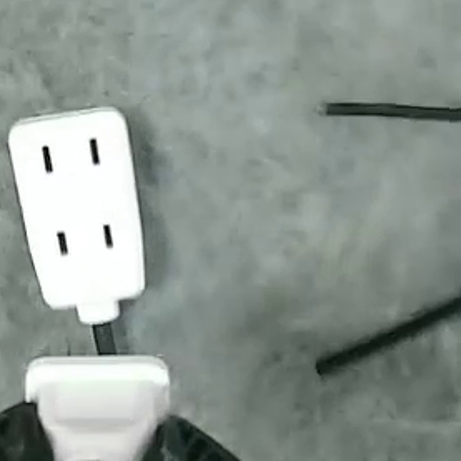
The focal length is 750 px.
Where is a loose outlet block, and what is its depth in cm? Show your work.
Pixel: (75, 208)
Edge pixels: (64, 112), (97, 324)
Span in pixels = √((97 - 64)² + (324 - 112)²) = 215 px
True span ≈ 5.9 cm
Distance = focal length × true span / span in pixels = 750 × 5.9 / 215 = 20.6 cm
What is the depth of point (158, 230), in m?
0.22
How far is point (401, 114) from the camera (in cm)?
21.5
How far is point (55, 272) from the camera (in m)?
0.20
